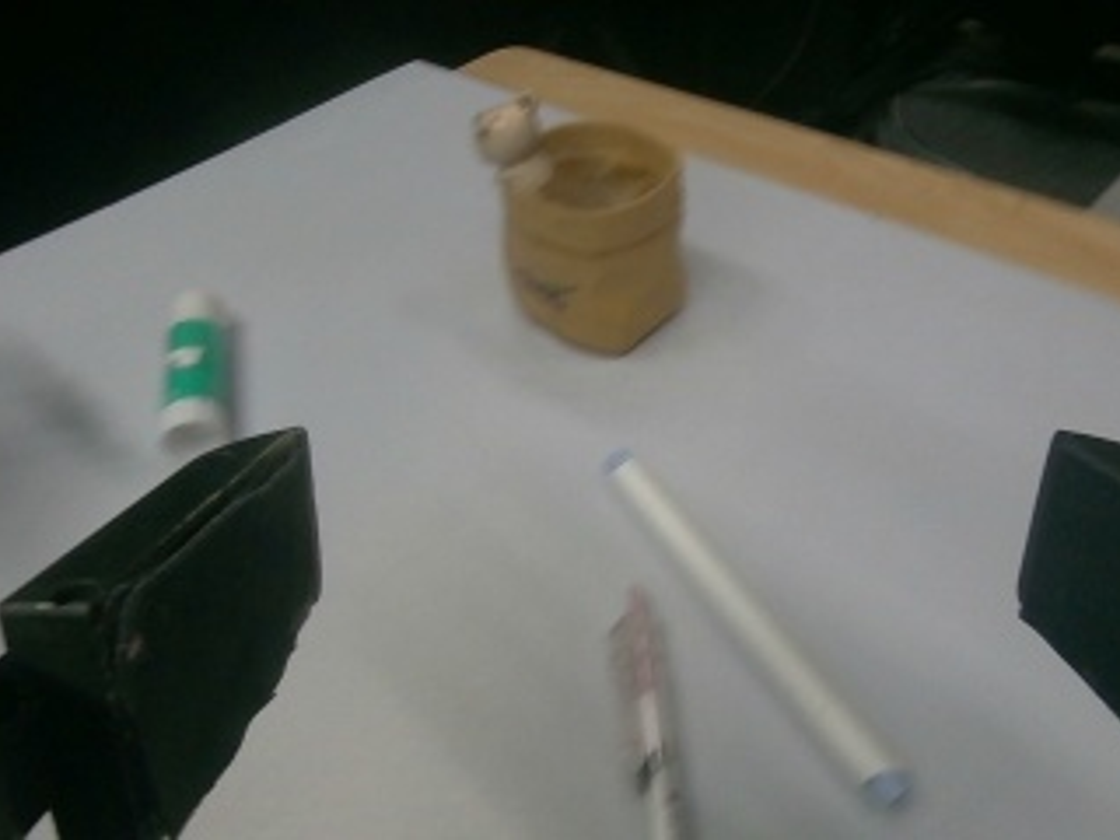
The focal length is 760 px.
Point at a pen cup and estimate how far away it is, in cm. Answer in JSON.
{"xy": [593, 260], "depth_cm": 30.6}
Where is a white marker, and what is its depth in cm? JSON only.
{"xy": [855, 750], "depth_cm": 21.0}
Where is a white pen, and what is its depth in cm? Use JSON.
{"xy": [635, 635], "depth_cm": 25.2}
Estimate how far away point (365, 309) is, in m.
0.388
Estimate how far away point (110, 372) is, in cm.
37.3
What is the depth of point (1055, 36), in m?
1.701
